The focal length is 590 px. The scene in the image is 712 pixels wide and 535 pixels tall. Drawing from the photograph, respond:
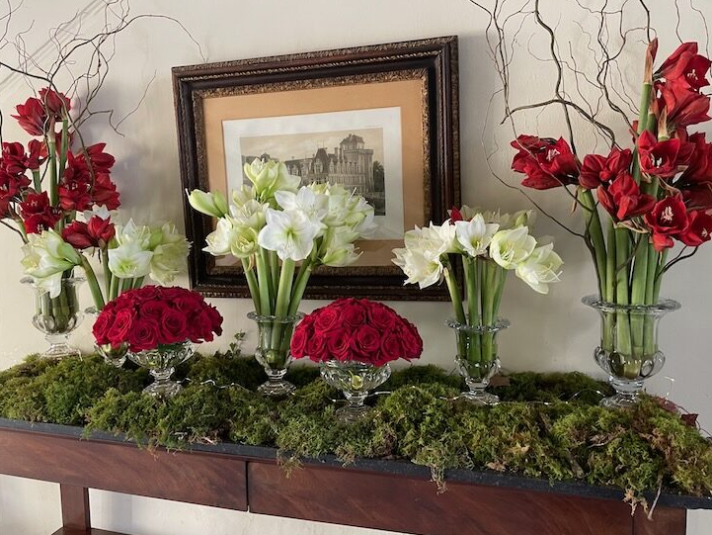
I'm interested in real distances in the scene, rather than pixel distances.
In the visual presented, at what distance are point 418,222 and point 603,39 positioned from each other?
45cm

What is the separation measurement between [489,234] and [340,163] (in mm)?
376

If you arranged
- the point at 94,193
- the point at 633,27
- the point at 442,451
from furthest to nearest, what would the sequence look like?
the point at 94,193
the point at 633,27
the point at 442,451

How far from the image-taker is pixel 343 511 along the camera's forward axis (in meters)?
0.92

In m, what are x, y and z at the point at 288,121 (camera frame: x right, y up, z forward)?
(-0.14, 0.29, 1.19)

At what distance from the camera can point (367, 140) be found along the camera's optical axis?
114cm

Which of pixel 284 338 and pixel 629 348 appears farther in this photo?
pixel 284 338

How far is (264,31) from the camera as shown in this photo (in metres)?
1.21

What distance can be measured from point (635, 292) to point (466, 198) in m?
0.35

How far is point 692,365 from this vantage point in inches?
41.0

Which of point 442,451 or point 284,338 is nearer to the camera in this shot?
point 442,451

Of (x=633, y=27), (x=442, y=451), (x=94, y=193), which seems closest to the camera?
(x=442, y=451)

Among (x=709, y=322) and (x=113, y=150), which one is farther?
(x=113, y=150)

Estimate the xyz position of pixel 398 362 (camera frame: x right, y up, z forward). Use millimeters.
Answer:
(87, -194, 1216)

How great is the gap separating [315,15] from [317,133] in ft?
0.78

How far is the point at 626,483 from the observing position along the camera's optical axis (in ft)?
2.55

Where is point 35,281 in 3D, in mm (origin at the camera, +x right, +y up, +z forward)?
(-644, -28, 1193)

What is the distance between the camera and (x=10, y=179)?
1.24 metres

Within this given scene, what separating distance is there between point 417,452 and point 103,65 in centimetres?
109

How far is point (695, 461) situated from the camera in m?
0.77

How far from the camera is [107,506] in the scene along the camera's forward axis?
4.94 ft

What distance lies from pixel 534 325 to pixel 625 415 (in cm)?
29

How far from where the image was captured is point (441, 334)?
46.1 inches
